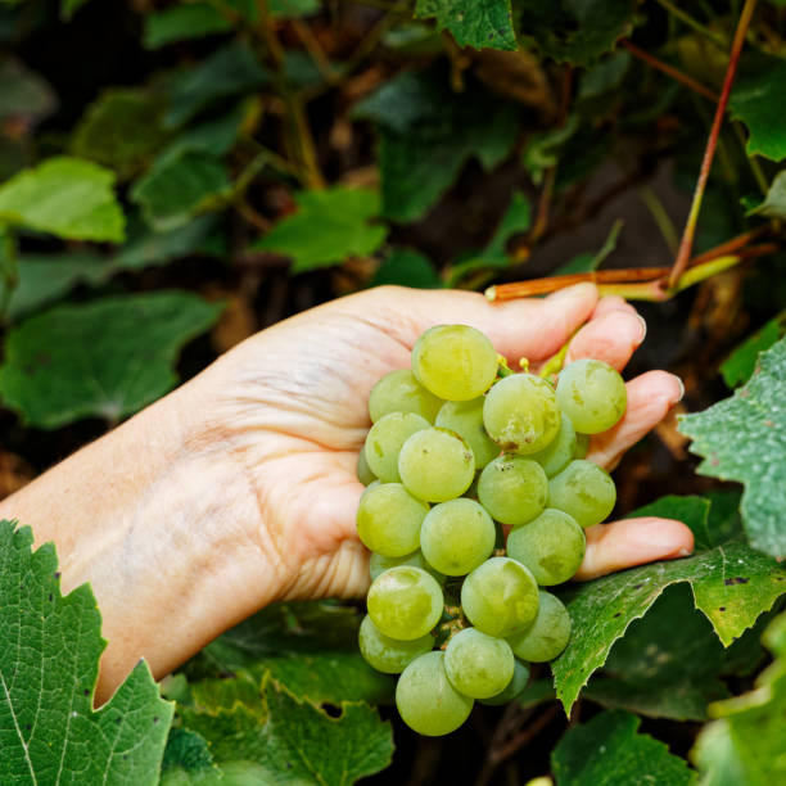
Quick one: depth of the bunch of green grapes?
About 350 mm.
The point at (577, 397) vs the point at (263, 448): is the first one nearer the camera? Reply YES or NO.
YES.
Please report the distance between the lens and the green grape at pixel (455, 362).
About 358 mm.
Distance of the point at (103, 507) from the lens?
About 425 mm.
Does the point at (405, 415) fall at a range of less than 150 mm from the camera? Reply YES or NO.
NO.
how far the green grape at pixel (455, 362) from the bunch of green grapes at pixel (477, 518)
About 47 mm.
